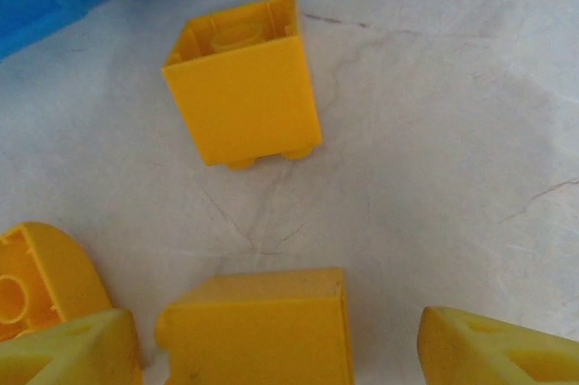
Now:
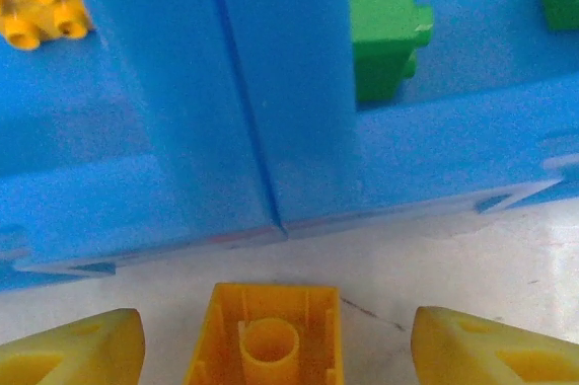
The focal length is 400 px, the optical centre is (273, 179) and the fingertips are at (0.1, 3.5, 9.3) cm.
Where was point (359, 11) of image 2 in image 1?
out of view
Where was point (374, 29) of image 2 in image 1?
out of view
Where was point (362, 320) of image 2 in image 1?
[326, 29]
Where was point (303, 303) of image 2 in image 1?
[266, 12]
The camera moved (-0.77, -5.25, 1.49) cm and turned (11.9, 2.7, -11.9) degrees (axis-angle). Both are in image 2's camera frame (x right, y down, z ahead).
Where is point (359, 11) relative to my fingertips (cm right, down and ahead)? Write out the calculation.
Match in image 1: out of view, so can't triangulate
Depth by eye: about 8.9 cm
Right of the camera = (x - centre x) * depth / focal length = (359 - 273) * 8.9 / 400 = 1.9 cm
Down from the camera = (y - centre y) * depth / focal length = (11 - 179) * 8.9 / 400 = -3.7 cm
Offset = (right, down, depth) - fingertips = (1.9, -3.7, 8.9) - (0.1, 3.5, 9.3) = (1.8, -7.2, -0.4) cm
If I closed now, would that point be between the fingertips? no
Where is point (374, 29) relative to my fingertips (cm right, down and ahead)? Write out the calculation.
Match in image 1: out of view, so can't triangulate
Depth by eye: about 8.7 cm
Right of the camera = (x - centre x) * depth / focal length = (374 - 273) * 8.7 / 400 = 2.2 cm
Down from the camera = (y - centre y) * depth / focal length = (29 - 179) * 8.7 / 400 = -3.3 cm
Offset = (right, down, depth) - fingertips = (2.2, -3.3, 8.7) - (0.1, 3.5, 9.3) = (2.1, -6.8, -0.6) cm
If I closed now, would that point be between the fingertips? no
